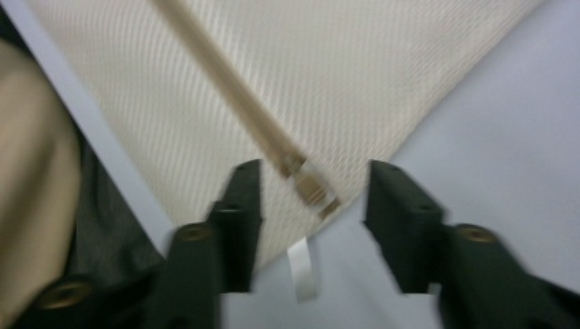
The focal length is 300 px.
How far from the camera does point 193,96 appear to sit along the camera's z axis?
16.7 cm

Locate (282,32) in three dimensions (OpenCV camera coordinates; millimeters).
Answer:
(-4, -77, 173)

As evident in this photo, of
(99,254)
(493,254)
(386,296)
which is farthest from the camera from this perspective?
(99,254)

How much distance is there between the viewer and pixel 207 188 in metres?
0.16

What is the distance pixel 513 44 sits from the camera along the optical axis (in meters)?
0.17

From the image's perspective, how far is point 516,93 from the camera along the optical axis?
165mm

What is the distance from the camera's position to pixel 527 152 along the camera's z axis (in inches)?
6.25

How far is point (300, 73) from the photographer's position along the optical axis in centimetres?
16.9

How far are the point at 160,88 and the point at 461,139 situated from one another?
17.1 centimetres

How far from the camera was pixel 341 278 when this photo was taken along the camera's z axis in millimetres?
149

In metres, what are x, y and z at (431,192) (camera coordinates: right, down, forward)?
(0.076, 0.015, 0.159)

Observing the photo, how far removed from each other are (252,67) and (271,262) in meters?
0.11

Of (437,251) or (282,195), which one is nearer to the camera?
(437,251)

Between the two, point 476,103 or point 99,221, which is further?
point 99,221

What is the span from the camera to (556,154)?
0.518 ft

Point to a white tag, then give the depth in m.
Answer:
(301, 269), 0.151 m

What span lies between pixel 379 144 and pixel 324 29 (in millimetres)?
74

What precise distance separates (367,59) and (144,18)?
135 mm
